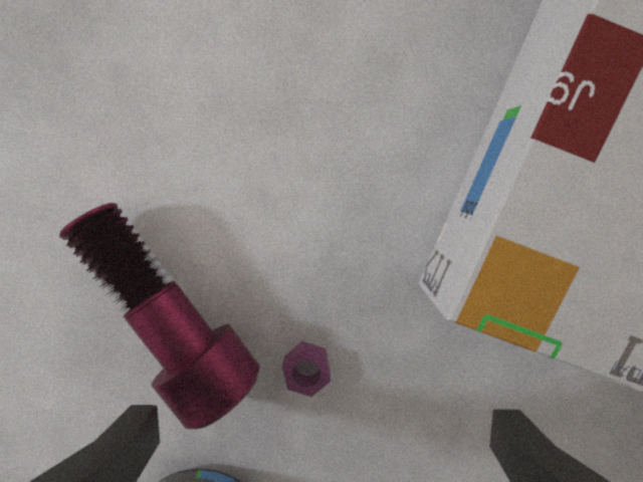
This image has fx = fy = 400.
Q1. Quick one: depth of the nut at <303, 381>, in inches?
A1. 5.9 in

Q2. Tell me the distance from the camera to the bolt at <165, 321>. Report lengths in inches.
A2. 4.9 in

Q3. What's the distance from my viewpoint to the surface at <106, 47>, in inches?
A3. 5.2 in

Q4. How much distance lies between the surface at <109, 407> and the surface at <65, 328>, point to point, in inches?
A4. 1.4 in

Q5. How far does the surface at <437, 424> lie from the point of view of this shot, in inches?
A5. 6.1 in

Q6. What is the distance between the camera and the surface at <109, 407>, in inches?
A6. 6.2 in

Q7. How far off is the bolt at <165, 321> from the nut at <303, 381>, in inches?
A7. 2.2 in

